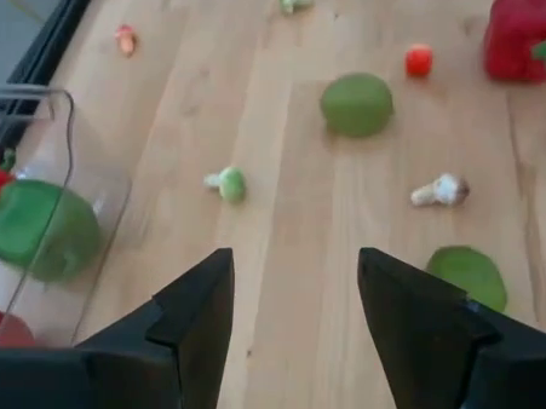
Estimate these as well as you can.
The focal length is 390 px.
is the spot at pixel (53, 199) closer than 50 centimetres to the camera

Yes.

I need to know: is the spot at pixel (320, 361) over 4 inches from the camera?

Yes.

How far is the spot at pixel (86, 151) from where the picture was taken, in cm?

40.5 centimetres.

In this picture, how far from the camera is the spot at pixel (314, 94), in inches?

15.1 inches.

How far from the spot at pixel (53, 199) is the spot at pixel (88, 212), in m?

0.034 metres.

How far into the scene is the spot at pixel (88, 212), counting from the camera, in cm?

32.4 centimetres.

